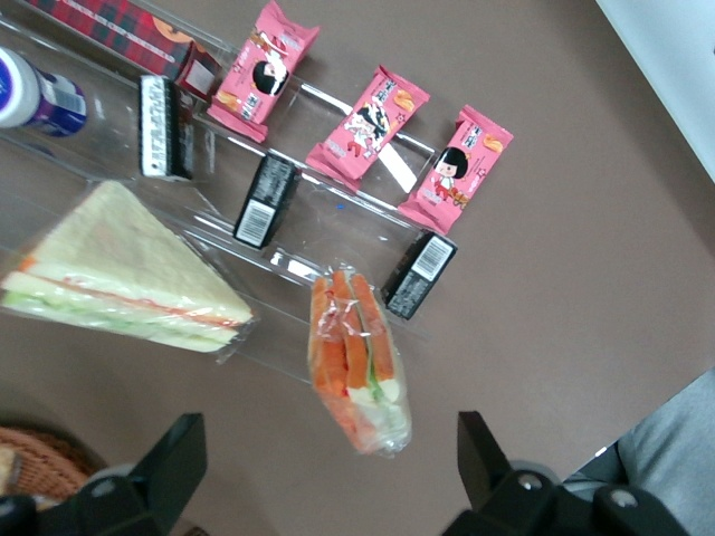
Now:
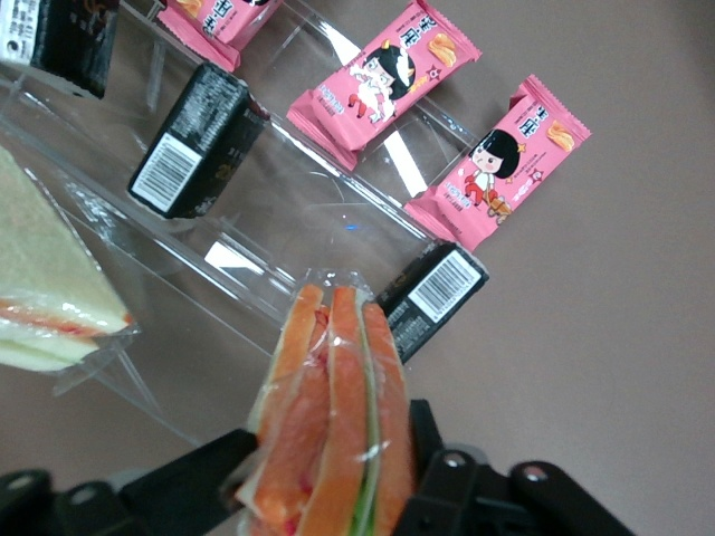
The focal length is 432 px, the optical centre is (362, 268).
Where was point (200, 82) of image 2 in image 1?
[266, 165]
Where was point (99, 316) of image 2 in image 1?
[238, 313]
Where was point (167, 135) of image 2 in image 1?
[251, 200]
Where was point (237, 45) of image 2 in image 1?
[265, 122]
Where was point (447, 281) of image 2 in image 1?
[433, 255]
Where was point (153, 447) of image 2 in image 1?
[249, 409]
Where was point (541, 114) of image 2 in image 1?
[477, 131]
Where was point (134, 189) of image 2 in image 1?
[238, 236]
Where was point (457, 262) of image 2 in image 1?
[437, 243]
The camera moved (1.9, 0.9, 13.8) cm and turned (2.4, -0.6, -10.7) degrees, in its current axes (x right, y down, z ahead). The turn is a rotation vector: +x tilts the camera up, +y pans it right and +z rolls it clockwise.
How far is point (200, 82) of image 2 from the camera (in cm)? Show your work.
Match in image 1: (266, 165)
Lens distortion: small
Corrected for the turn = (266, 165) rotated by (-2.4, 0.6, 10.7) degrees = (290, 169)
Shift in x = 290 − 200 = 90 px
Pixels from centre = 290 − 362 = -72 px
Depth = (focal length × move right − pixels from centre × move ahead) / shift = (432 × 1.9 − (-72) × 13.8) / 90 = (820.8 − (-993.6)) / 90 = 1814.4 / 90 = 20.2 cm
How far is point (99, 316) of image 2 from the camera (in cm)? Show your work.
Match in image 1: (238, 313)
Lens distortion: small
Corrected for the turn = (238, 313) rotated by (-2.4, 0.6, 10.7) degrees = (234, 308)
Shift in x = 234 − 99 = 135 px
Pixels from centre = 234 − 362 = -128 px
Depth = (focal length × move right − pixels from centre × move ahead) / shift = (432 × 1.9 − (-128) × 13.8) / 135 = (820.8 − (-1766.4)) / 135 = 2587.2 / 135 = 19.2 cm
